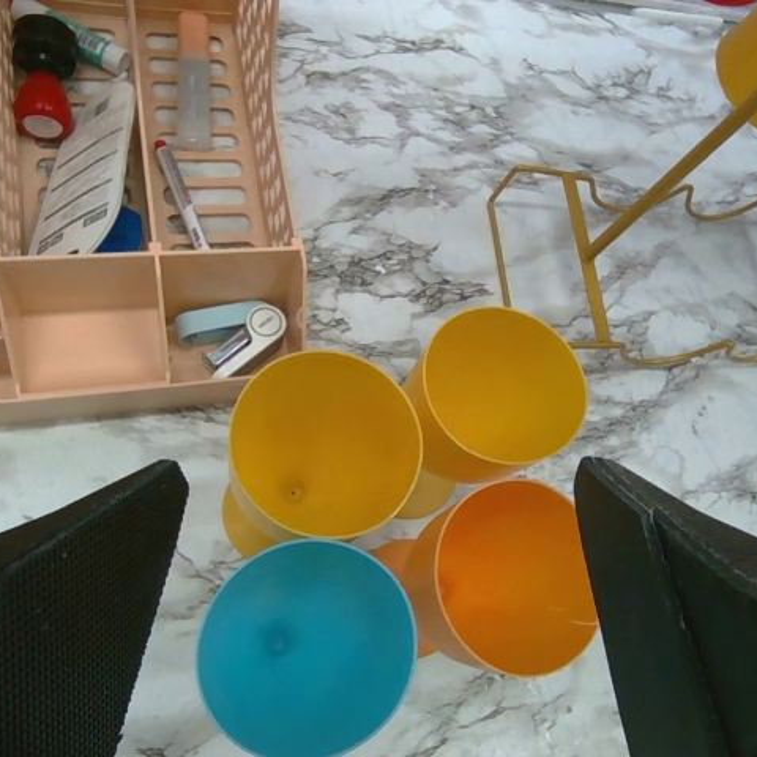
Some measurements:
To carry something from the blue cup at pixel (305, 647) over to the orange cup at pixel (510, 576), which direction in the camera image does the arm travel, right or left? Right
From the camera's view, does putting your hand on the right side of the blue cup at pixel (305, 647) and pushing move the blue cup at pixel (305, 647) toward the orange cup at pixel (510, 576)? No
